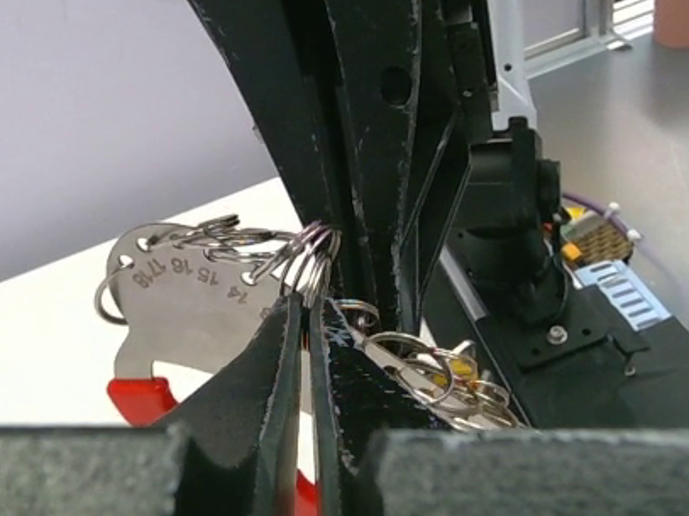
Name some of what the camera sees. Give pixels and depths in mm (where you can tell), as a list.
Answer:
- grey tag [180, 285]: 170 mm
- keyring [305, 256]

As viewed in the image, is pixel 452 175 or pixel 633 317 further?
pixel 633 317

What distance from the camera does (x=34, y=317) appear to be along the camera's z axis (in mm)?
674

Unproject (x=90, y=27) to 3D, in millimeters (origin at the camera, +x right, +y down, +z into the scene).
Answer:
(-255, -231, 644)

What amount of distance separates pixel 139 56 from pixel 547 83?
1.448 feet

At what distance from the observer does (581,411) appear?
460 mm

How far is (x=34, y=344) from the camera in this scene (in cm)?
64.5

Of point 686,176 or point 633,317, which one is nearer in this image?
point 633,317

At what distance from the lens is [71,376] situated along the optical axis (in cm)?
60.3

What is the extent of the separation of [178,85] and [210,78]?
35 millimetres

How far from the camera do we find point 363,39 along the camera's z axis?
14.9cm

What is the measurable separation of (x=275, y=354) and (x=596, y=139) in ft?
2.02

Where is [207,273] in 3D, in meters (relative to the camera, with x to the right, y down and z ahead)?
(-0.035, 0.004, 0.166)

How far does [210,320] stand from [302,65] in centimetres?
6.8

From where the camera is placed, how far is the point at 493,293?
0.54 meters

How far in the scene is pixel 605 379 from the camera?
1.550ft

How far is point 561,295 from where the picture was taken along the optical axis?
0.52m

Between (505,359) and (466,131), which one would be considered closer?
(466,131)
